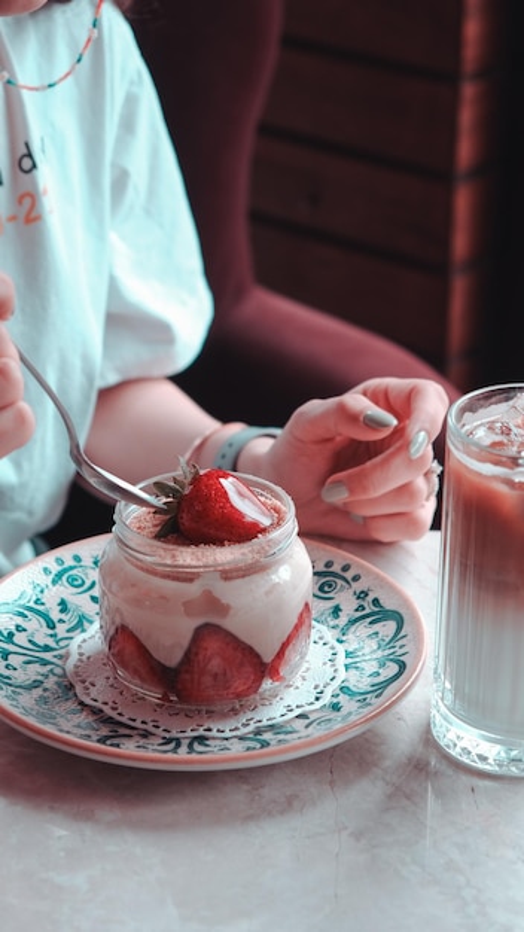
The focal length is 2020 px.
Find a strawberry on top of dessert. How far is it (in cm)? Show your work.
Location: (212, 506)
Endpoints: (155, 490), (274, 520)
Size in the image = √((274 − 155)² + (520 − 490)²) = 123 px
Actual size ≈ 4.8 cm
Distance = focal length × actual size ÷ size in the image = 2020 × 4.8 ÷ 123 = 78.8 cm
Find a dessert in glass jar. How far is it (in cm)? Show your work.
Location: (207, 588)
Endpoints: (195, 704), (219, 469)
Size in the image = √((219 − 195)² + (704 − 469)²) = 236 px
Actual size ≈ 9.2 cm
Distance = focal length × actual size ÷ size in the image = 2020 × 9.2 ÷ 236 = 78.7 cm
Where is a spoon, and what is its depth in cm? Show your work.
Location: (82, 457)
Endpoints: (17, 347), (143, 506)
Size in the image = √((143 − 17)² + (506 − 347)²) = 203 px
Actual size ≈ 8.5 cm
Distance = focal length × actual size ÷ size in the image = 2020 × 8.5 ÷ 203 = 84.6 cm
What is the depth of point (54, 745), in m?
0.763
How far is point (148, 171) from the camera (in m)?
1.127
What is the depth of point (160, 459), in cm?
107.9
